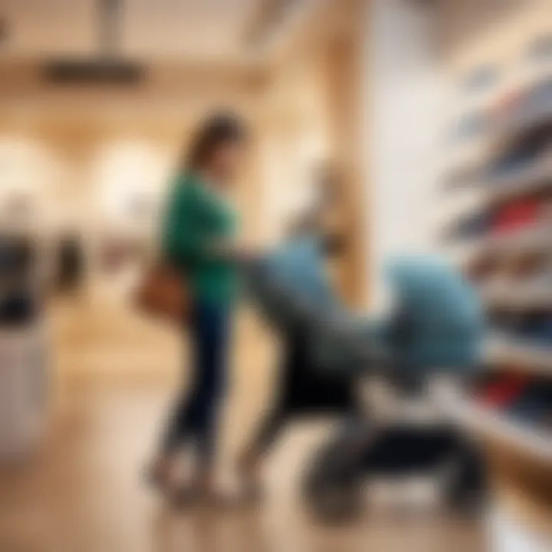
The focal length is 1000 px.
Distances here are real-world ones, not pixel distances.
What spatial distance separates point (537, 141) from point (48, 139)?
3.23 m

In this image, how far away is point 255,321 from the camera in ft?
11.5

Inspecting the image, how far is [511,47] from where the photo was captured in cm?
433

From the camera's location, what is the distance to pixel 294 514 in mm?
2980

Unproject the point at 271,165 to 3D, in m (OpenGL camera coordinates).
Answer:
(-0.03, 0.61, -5.56)

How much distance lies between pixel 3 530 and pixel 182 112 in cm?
314

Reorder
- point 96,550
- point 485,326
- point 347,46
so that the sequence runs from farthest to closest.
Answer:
point 347,46
point 485,326
point 96,550

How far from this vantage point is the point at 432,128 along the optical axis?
4.62 meters

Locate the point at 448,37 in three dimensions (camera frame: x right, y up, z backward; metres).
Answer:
(0.78, 1.08, -4.52)

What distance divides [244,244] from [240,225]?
189 millimetres

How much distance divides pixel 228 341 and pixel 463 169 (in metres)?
1.62

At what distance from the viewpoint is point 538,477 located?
3436 millimetres

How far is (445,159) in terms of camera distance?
180 inches

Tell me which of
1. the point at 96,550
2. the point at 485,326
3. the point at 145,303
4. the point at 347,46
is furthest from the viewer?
the point at 347,46

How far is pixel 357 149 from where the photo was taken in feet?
16.1

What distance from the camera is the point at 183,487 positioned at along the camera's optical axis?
3.29m

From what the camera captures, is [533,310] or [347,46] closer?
[533,310]

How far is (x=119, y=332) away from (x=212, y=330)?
2294 mm

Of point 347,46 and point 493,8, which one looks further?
point 347,46

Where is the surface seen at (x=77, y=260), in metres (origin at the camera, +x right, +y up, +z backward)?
(-0.97, 0.08, -4.85)

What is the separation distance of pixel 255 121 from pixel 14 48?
1.45m

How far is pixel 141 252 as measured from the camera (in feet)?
12.0

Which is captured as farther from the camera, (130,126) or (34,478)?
(130,126)
